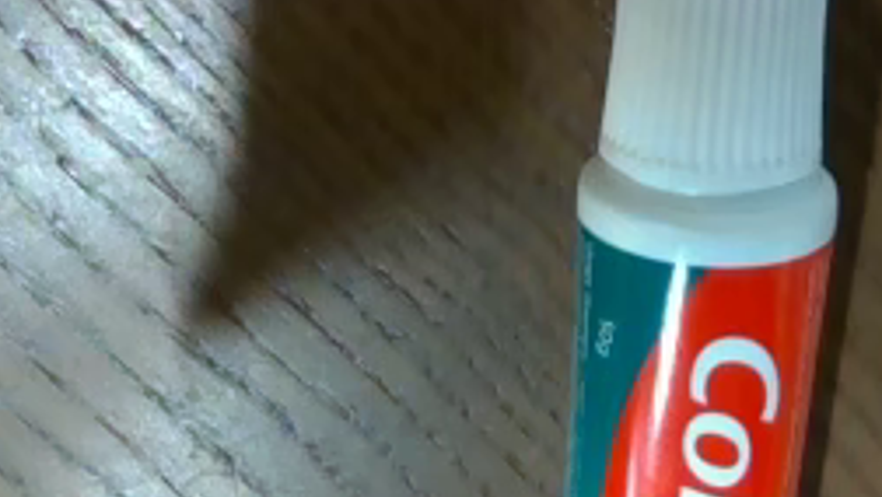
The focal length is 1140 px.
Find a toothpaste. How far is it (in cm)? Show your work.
Position in the image: (708, 194)
Edge pixels: (576, 416), (803, 433)
Size in the image = √((803 − 576)² + (433 − 416)²) = 228 px
Physical size ≈ 2.0 cm
Depth = focal length × physical size / size in the image = 1140 × 2.0 / 228 = 10.0 cm
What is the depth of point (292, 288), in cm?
11.6
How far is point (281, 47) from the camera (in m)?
0.106
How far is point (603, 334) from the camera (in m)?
0.098
